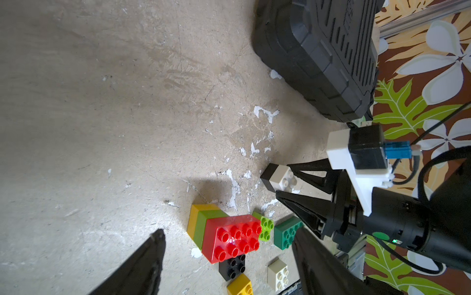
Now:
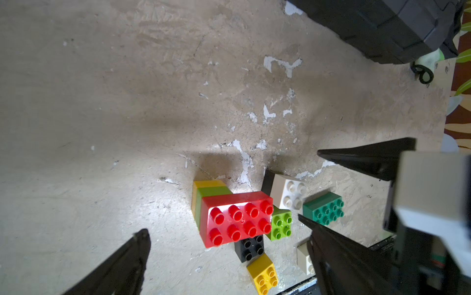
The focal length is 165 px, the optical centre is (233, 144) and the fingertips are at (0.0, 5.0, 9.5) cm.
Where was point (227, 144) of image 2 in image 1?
[222, 173]
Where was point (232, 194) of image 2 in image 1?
[231, 217]
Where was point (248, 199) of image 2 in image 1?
[244, 221]
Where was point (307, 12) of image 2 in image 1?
[285, 78]
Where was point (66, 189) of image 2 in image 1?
[76, 210]
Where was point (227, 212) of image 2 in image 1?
[229, 232]
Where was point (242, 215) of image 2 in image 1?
[240, 234]
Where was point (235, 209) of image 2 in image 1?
[235, 229]
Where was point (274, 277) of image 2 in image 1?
[251, 294]
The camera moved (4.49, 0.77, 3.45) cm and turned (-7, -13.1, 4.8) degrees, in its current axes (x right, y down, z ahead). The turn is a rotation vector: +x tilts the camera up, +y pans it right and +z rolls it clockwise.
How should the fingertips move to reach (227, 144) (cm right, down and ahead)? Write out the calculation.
In image 1: (222, 173)
Lens distortion: small
Without the rotation = (222, 173) rotated by (7, 13.1, -4.8) degrees = (262, 152)
Disparity in x = 262 − 227 = 35 px
Pixels from centre = 262 − 233 = 29 px
Depth = (focal length × move right − pixels from centre × move ahead) / disparity = (165 × 4.49 − 29 × 3.45) / 35 = (740.85 − 100.05) / 35 = 640.8 / 35 = 18.3 cm
Right of the camera = (x − centre x) × depth / focal length = (227 − 233) × 18.3 / 165 = -0.7 cm
Down from the camera = (y − centre y) × depth / focal length = (144 − 144) × 18.3 / 165 = 0.0 cm
Offset = (right, down, depth) − fingertips = (-0.7, 0.0, 18.3) − (0.0, 5.0, 9.5) = (-0.7, -5.0, 8.8) cm
Between the fingers? no
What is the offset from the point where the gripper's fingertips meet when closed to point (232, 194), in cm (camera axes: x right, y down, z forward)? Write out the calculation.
In image 1: (231, 217)
Lens distortion: small
Without the rotation = (231, 217) rotated by (7, 13.1, -4.8) degrees = (274, 194)
Disparity in x = 274 − 232 = 42 px
Pixels from centre = 274 − 233 = 41 px
Depth = (focal length × move right − pixels from centre × move ahead) / disparity = (165 × 4.49 − 41 × 3.45) / 42 = (740.85 − 141.45) / 42 = 599.4 / 42 = 14.3 cm
Right of the camera ≈ -0.1 cm
Down from the camera ≈ 4.1 cm
Offset = (right, down, depth) − fingertips = (-0.1, 4.1, 14.3) − (0.0, 5.0, 9.5) = (-0.1, -0.9, 4.8) cm
Between the fingers? no
